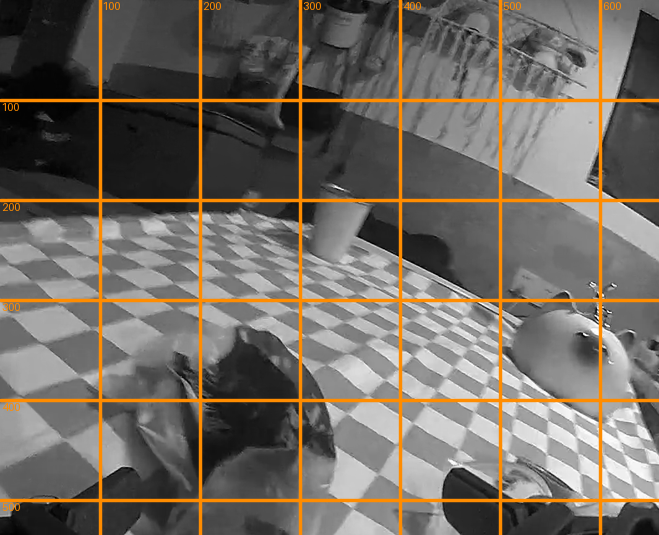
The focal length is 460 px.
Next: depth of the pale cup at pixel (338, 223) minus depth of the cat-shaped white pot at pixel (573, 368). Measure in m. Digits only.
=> 0.17
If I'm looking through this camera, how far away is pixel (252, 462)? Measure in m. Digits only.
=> 0.13
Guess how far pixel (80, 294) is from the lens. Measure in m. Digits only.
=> 0.30
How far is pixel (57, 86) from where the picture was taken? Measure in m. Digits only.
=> 1.59
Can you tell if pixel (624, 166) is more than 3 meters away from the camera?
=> No.
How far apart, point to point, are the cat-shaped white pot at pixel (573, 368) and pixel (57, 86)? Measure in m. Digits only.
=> 2.00
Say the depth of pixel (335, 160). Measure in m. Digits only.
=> 1.62
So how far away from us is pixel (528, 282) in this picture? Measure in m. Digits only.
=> 1.43
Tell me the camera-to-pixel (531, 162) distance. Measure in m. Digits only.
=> 1.41
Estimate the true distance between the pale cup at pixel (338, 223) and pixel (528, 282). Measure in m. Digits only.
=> 1.00
